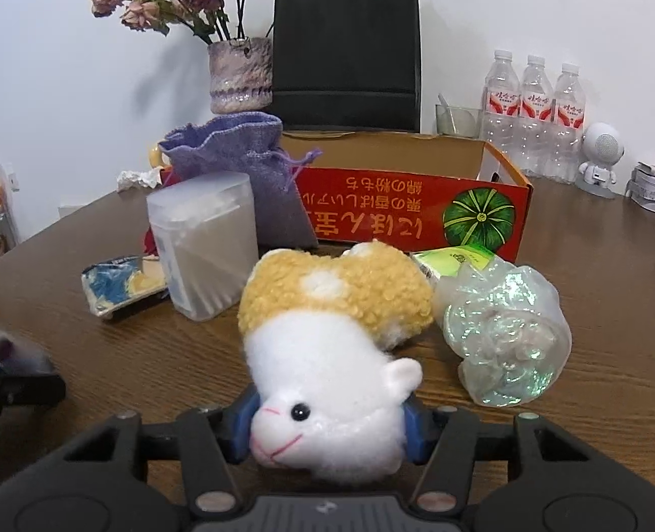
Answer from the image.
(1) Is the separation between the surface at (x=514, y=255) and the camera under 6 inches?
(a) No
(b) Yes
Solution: (a)
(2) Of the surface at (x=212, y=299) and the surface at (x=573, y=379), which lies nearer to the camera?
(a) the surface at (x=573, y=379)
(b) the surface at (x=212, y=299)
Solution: (a)
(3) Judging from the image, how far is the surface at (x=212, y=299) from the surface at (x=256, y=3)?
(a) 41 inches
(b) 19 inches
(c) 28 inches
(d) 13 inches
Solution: (c)
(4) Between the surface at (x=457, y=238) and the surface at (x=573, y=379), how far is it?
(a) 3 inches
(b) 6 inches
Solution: (b)
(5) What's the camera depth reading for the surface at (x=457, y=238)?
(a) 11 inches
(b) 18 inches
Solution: (a)
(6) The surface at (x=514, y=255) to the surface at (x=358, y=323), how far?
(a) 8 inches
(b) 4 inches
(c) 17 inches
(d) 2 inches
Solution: (a)
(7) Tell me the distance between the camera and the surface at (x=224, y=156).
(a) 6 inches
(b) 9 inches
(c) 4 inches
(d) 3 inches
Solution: (b)
